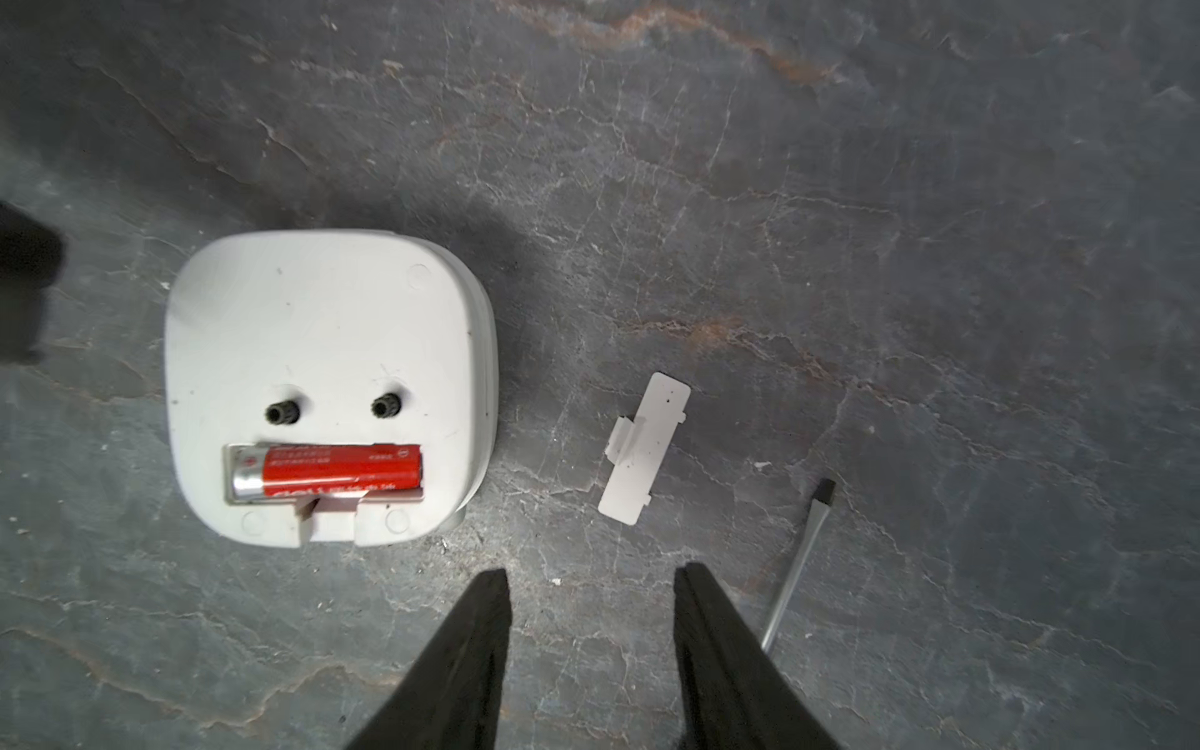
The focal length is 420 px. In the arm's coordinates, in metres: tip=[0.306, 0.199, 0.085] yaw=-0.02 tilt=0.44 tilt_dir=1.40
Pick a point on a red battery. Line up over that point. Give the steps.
Red battery: pixel (332, 476)
Where the gripper would land: (580, 490)
Error right in the picture ≈ -0.076 m
Error up in the picture ≈ 0.017 m
Picture right, in the arm's axes = (cos(yaw), sin(yaw)) = (cos(-0.02), sin(-0.02)) = (1.000, -0.020)
Picture up, in the arm's axes = (-sin(yaw), cos(yaw)) = (0.020, 1.000)
Move = error right · picture right + error up · picture up = -0.076 · (1.000, -0.020) + 0.017 · (0.020, 1.000) = (-0.076, 0.019) m
Target = tip + move = (0.306, 0.199) + (-0.076, 0.019) = (0.230, 0.218) m
Length of the move = √((-0.076)² + 0.019²) = 0.078 m
Lined up already (within 0.02 m)? 0.078 ≥ 0.02, so no
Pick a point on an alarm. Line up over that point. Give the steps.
Alarm: pixel (312, 326)
Where the gripper would land: (580, 490)
Error right in the picture ≈ -0.082 m
Error up in the picture ≈ 0.059 m
Picture right, in the arm's axes = (cos(yaw), sin(yaw)) = (cos(-0.02), sin(-0.02)) = (1.000, -0.020)
Picture up, in the arm's axes = (-sin(yaw), cos(yaw)) = (0.020, 1.000)
Move = error right · picture right + error up · picture up = -0.082 · (1.000, -0.020) + 0.059 · (0.020, 1.000) = (-0.081, 0.061) m
Target = tip + move = (0.306, 0.199) + (-0.081, 0.061) = (0.225, 0.260) m
Length of the move = √((-0.081)² + 0.061²) = 0.101 m
Lined up already (within 0.02 m)? 0.101 ≥ 0.02, so no
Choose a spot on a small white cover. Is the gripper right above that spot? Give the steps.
Small white cover: pixel (642, 448)
Where the gripper would land: (580, 490)
Error right in the picture ≈ 0.025 m
Error up in the picture ≈ 0.016 m
Picture right, in the arm's axes = (cos(yaw), sin(yaw)) = (cos(-0.02), sin(-0.02)) = (1.000, -0.020)
Picture up, in the arm's axes = (-sin(yaw), cos(yaw)) = (0.020, 1.000)
Move = error right · picture right + error up · picture up = 0.025 · (1.000, -0.020) + 0.016 · (0.020, 1.000) = (0.025, 0.015) m
Target = tip + move = (0.306, 0.199) + (0.025, 0.015) = (0.331, 0.214) m
Length of the move = √(0.025² + 0.015²) = 0.029 m
Lined up (within 0.02 m)? 0.029 ≥ 0.02, so no
